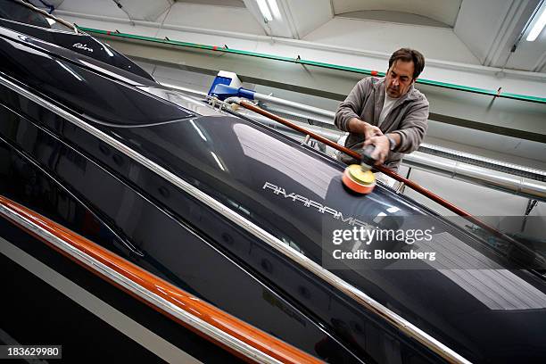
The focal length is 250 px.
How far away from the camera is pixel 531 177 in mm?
2240

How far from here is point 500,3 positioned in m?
2.32

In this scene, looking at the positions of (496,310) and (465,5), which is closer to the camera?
(496,310)

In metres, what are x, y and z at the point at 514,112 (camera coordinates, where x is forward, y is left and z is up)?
(2.58, -2.52, 0.72)

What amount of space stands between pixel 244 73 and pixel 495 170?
3.17m

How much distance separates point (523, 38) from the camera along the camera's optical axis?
2.40 meters

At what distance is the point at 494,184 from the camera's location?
7.42 feet

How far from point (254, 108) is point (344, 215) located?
73cm

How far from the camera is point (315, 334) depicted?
496mm

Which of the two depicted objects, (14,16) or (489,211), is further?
(489,211)

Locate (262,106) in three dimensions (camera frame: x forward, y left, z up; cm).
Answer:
(326, 13, 99)

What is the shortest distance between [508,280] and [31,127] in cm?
139

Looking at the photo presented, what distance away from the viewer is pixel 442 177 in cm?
295

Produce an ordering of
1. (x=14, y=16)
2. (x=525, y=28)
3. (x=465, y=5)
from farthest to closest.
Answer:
1. (x=465, y=5)
2. (x=525, y=28)
3. (x=14, y=16)

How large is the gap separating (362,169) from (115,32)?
5.51 metres

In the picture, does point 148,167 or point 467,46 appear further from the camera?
point 467,46

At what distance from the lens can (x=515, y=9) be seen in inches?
87.8

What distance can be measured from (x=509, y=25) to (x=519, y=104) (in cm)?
77

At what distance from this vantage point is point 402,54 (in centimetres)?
126

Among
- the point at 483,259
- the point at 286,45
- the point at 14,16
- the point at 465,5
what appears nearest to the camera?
the point at 483,259

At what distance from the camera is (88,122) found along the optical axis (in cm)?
78

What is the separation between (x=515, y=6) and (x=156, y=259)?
11.2ft

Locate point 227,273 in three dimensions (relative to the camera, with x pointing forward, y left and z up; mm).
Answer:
(561, 104, -207)
